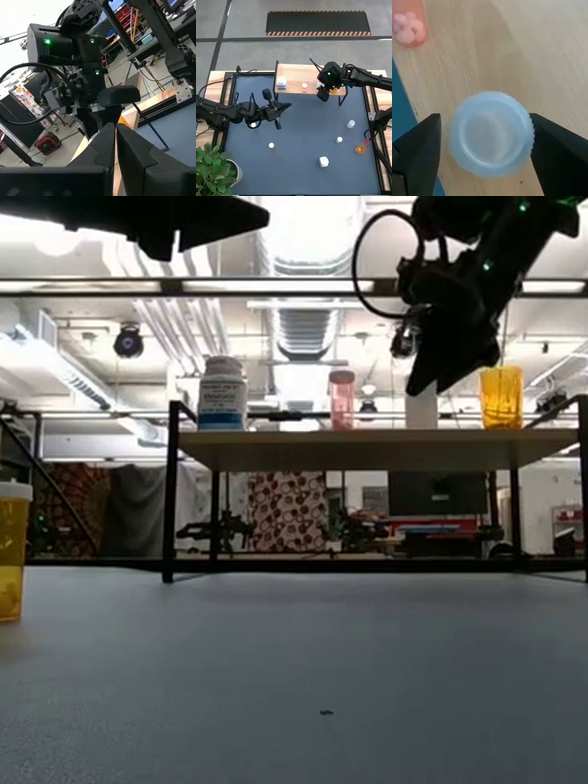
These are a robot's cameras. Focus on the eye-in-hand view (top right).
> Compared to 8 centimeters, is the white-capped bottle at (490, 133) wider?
No
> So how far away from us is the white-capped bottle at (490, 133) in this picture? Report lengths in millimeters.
~92 millimeters
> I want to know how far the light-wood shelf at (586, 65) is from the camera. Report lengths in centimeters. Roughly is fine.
~16 centimeters
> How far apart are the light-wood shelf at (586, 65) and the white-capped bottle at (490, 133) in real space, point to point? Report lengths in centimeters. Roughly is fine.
~10 centimeters
